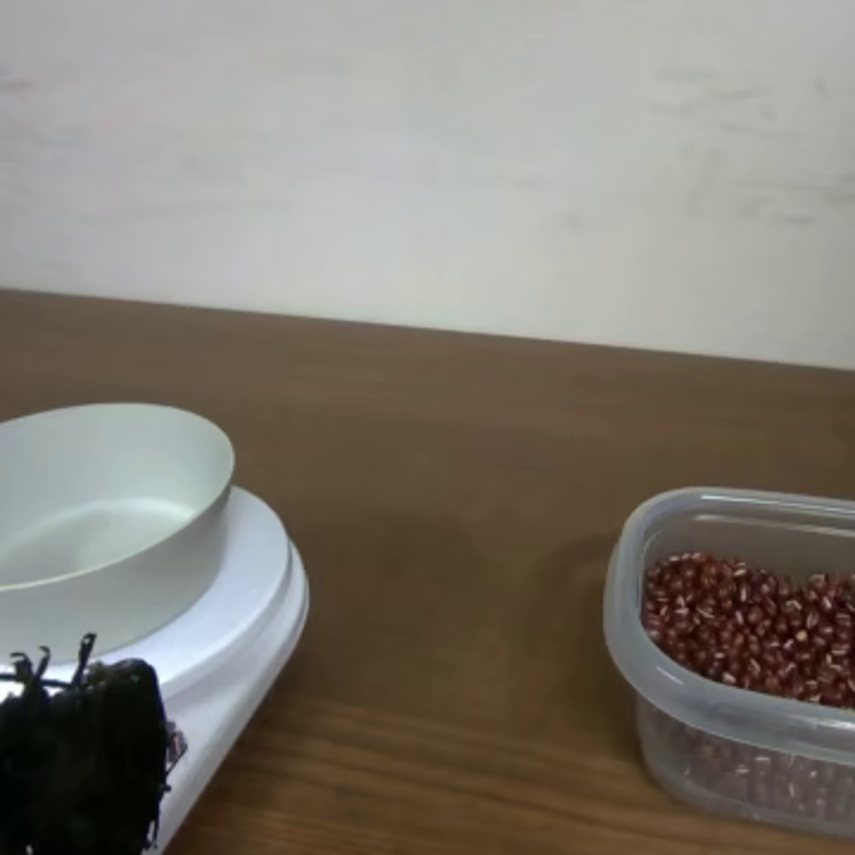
**Question:** Tell the distance of the fingers tips to the bowl at (41, 535).
**Answer:** Close to 30.8 centimeters.

